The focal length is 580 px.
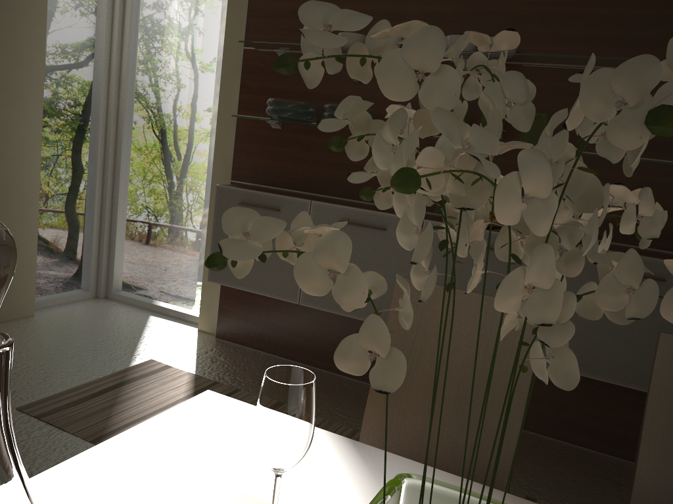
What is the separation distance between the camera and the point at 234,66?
143 inches

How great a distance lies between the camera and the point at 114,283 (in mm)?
4397

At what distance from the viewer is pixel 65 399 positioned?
2738 mm

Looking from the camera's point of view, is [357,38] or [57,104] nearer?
[357,38]

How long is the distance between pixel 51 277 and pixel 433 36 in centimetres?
424

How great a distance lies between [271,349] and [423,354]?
2388 millimetres

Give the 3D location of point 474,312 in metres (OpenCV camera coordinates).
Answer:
(0.32, 0.14, 1.35)

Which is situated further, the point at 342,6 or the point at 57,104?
the point at 57,104

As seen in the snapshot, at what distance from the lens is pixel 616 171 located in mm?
2742

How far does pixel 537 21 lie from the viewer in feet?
9.26

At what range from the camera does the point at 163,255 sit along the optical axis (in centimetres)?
417

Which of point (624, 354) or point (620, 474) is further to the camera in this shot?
point (620, 474)

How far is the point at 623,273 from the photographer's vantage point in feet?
1.05

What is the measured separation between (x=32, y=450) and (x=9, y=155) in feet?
6.36

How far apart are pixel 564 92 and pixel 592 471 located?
1.79m

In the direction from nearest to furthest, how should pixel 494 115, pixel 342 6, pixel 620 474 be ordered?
pixel 494 115 < pixel 620 474 < pixel 342 6

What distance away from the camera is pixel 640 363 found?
2.47m

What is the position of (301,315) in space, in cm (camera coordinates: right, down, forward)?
(-21, 39, 355)

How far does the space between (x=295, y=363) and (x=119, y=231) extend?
1.76 m

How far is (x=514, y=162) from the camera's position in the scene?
2933mm

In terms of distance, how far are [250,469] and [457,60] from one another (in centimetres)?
73

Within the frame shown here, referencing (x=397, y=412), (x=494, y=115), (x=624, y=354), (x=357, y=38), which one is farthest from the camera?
(x=357, y=38)

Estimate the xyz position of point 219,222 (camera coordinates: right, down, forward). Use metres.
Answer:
(-0.66, -0.17, 3.32)
